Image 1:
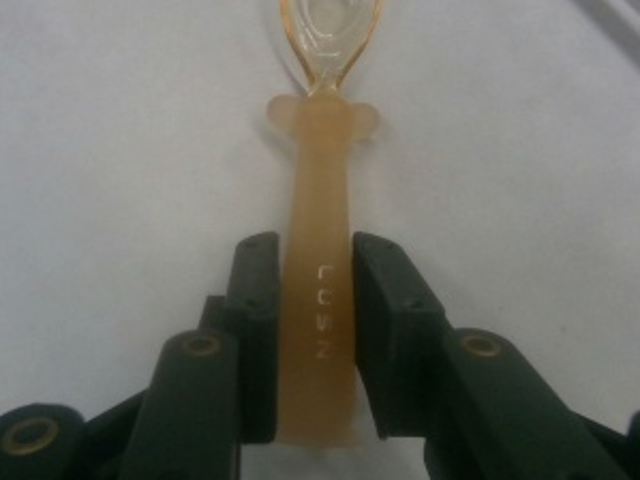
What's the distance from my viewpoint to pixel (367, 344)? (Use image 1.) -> 3 inches
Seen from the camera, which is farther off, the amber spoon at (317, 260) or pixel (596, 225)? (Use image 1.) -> pixel (596, 225)
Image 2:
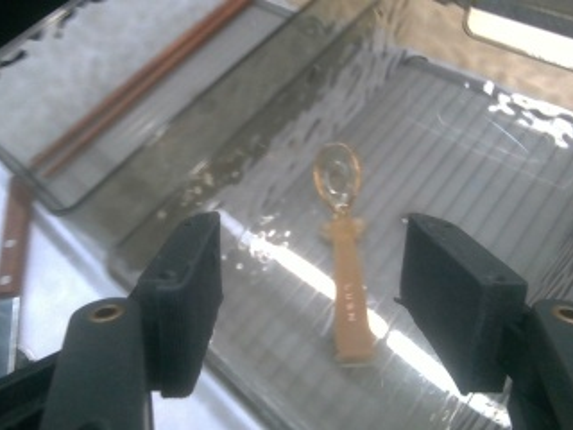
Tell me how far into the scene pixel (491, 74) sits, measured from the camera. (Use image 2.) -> 11 inches
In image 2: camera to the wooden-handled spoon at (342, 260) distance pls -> 9 inches
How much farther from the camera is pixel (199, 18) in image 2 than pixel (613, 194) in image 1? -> 9 inches
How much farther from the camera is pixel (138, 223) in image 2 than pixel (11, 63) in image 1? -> 2 inches
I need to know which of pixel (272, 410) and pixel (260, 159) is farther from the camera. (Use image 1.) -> pixel (260, 159)
